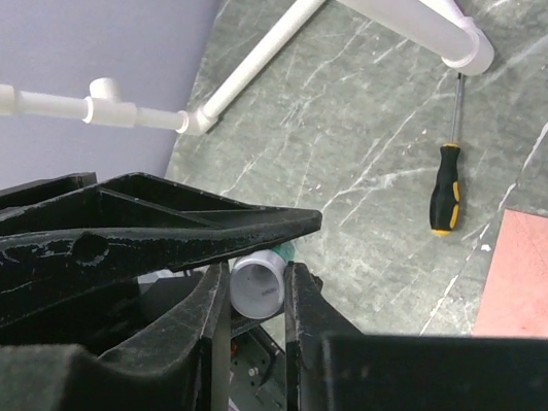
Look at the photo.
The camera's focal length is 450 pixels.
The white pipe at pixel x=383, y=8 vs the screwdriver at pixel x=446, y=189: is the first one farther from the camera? no
